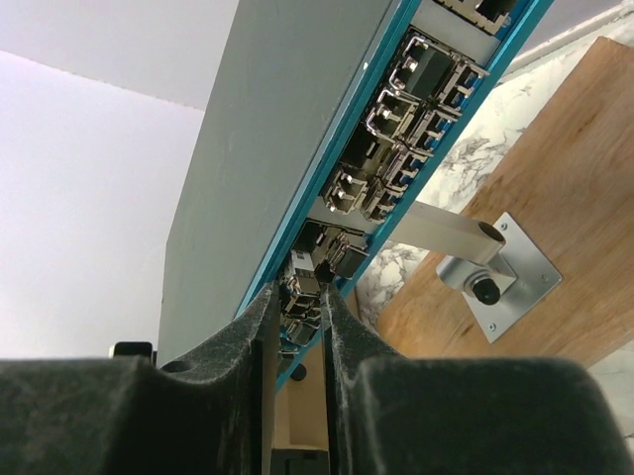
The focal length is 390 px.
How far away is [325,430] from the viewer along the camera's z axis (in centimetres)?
50.4

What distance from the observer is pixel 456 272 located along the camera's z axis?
366 mm

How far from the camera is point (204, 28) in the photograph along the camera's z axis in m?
0.624

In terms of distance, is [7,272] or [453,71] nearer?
[453,71]

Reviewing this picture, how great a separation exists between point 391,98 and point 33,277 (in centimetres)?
81.3

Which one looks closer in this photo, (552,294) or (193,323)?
(193,323)

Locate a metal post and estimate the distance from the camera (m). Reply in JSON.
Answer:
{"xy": [436, 233], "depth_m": 0.321}

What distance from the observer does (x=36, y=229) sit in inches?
27.87

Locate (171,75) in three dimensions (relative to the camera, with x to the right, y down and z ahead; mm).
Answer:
(-285, -317, 739)

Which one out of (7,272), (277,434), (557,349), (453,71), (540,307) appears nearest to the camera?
(453,71)

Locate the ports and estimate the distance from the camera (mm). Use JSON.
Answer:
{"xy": [416, 89], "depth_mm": 101}

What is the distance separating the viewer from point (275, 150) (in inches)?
6.33

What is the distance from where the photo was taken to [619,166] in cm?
31.3

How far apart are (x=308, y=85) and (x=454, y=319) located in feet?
1.239

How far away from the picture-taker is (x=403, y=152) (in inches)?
4.69

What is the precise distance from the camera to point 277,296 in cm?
13.2

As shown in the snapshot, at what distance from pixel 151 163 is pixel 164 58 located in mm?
204

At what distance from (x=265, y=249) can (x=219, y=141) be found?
6.32 inches

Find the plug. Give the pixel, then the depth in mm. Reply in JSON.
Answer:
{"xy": [305, 280], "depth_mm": 143}

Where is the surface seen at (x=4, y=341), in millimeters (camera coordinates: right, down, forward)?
(-561, 181, 682)
